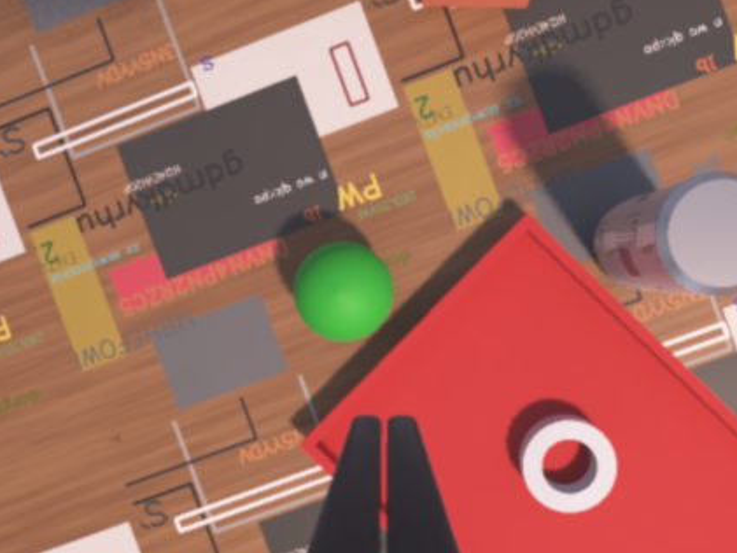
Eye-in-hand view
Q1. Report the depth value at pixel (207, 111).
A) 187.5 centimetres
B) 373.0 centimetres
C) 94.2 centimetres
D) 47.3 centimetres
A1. D) 47.3 centimetres

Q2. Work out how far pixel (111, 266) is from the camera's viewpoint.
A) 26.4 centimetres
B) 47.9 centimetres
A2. B) 47.9 centimetres

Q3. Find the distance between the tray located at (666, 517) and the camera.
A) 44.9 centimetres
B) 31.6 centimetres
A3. A) 44.9 centimetres

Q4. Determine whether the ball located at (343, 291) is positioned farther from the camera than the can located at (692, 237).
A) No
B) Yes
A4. B) Yes

